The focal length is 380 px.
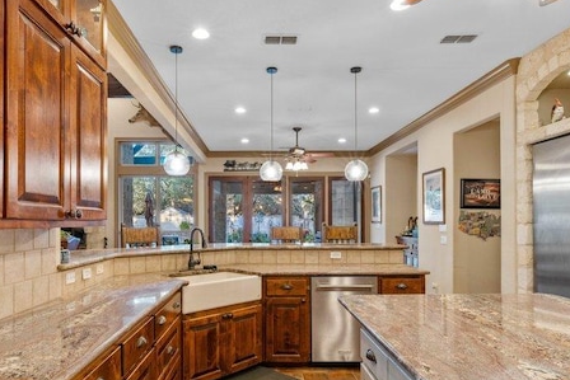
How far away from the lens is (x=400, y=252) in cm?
419

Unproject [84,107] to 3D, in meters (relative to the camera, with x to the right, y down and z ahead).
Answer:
(-0.96, -0.39, 1.81)

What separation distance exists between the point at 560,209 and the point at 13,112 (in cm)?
388

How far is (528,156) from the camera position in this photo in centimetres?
380

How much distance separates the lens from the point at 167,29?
10.1ft

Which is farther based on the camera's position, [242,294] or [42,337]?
[242,294]

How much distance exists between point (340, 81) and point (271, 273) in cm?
227

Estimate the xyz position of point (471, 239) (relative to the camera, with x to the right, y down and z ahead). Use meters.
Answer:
(2.31, 0.64, 4.95)

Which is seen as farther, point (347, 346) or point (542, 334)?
point (347, 346)

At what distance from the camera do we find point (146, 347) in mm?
1885

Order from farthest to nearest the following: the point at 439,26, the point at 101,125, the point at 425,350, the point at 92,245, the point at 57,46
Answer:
1. the point at 92,245
2. the point at 439,26
3. the point at 101,125
4. the point at 57,46
5. the point at 425,350

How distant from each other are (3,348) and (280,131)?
5.72 m

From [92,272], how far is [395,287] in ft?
8.53

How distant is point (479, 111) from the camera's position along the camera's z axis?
4.59 meters

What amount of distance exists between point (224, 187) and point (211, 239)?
1.19 meters

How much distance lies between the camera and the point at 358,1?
2.78 m

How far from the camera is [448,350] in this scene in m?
1.28

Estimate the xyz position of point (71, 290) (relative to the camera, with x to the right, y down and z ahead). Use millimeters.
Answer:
(-1341, 632, 2277)

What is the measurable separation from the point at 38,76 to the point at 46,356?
1.01 meters

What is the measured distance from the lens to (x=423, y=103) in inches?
208

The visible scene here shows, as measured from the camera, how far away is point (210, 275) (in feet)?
11.3

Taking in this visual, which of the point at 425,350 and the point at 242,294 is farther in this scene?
the point at 242,294

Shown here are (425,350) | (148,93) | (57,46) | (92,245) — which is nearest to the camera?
(425,350)
